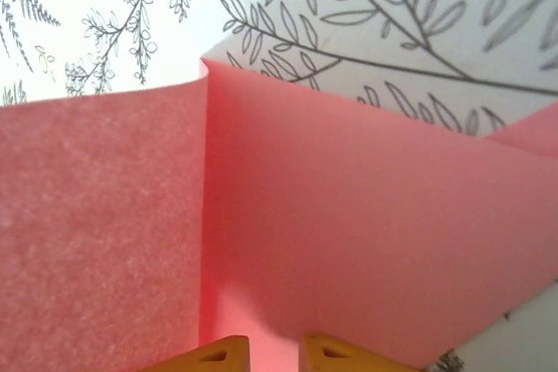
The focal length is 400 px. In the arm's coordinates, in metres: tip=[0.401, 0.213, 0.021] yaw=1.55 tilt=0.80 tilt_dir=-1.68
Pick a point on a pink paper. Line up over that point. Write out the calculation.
Pink paper: pixel (75, 212)
Spot straight below the gripper: (276, 352)
Offset right in the picture ≈ -0.004 m
Offset up in the picture ≈ 0.046 m
Picture right, in the arm's axes = (cos(yaw), sin(yaw)) = (cos(1.55), sin(1.55)) = (0.021, 1.000)
Picture up, in the arm's axes = (-sin(yaw), cos(yaw)) = (-1.000, 0.021)
Move = offset right × picture right + offset up × picture up = -0.004 × (0.021, 1.000) + 0.046 × (-1.000, 0.021) = (-0.046, -0.003) m
New position = tip + move = (0.401, 0.213) + (-0.046, -0.003) = (0.355, 0.210) m
Distance to move = √((-0.046)² + (-0.003)²) = 0.046 m
Lined up before the move (within 0.02 m)? 0.046 ≥ 0.02, so no
